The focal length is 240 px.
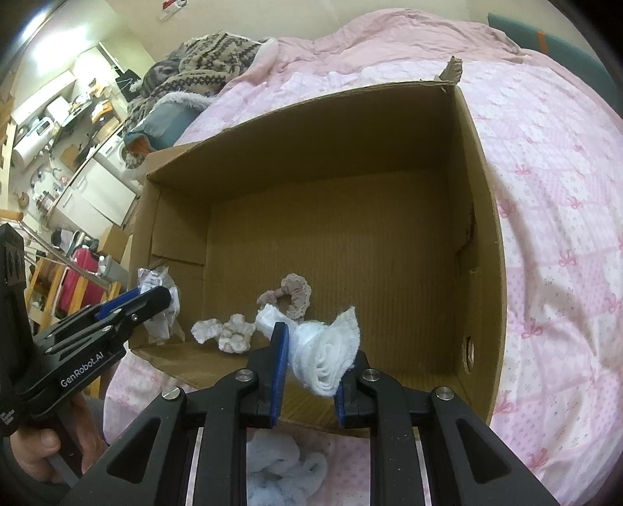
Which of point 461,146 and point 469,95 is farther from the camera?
point 469,95

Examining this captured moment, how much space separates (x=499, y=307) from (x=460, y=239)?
0.083m

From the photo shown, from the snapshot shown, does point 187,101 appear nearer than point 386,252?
No

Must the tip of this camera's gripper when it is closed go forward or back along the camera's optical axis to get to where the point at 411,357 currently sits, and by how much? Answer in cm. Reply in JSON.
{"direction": "forward", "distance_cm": 4.1}

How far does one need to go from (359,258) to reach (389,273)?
0.029 metres

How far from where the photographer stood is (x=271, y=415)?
6.4 centimetres

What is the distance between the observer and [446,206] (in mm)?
173

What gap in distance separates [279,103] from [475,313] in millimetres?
624

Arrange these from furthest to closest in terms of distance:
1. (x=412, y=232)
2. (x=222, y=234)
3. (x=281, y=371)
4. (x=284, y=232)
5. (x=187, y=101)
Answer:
(x=187, y=101) → (x=222, y=234) → (x=284, y=232) → (x=412, y=232) → (x=281, y=371)

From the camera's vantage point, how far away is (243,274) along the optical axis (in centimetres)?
25.0

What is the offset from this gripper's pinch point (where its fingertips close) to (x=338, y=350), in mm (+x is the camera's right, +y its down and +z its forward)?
(10, -6, -42)

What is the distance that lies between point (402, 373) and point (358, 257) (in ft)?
0.339

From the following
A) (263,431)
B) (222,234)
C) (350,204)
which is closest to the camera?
(263,431)

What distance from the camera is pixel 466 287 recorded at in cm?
13.3

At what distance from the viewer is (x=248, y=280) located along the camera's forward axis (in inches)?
9.69

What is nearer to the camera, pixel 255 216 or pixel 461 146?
pixel 461 146

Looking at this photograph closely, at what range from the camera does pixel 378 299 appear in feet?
0.622

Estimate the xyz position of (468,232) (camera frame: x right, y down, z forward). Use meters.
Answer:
(0.098, -0.023, 0.122)

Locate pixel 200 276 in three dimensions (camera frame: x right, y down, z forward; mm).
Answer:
(-134, 8, 274)

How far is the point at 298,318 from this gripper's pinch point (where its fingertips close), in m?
0.072

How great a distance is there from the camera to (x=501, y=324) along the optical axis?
0.236ft

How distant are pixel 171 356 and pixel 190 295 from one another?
9.1 cm

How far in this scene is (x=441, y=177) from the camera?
0.175 m

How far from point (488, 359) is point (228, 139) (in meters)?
0.214

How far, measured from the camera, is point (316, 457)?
0.146 m

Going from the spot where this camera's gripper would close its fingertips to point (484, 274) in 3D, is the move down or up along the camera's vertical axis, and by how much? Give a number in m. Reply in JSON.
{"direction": "up", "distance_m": 0.034}

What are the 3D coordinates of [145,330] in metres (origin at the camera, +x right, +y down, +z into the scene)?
(-0.167, 0.062, 0.198)
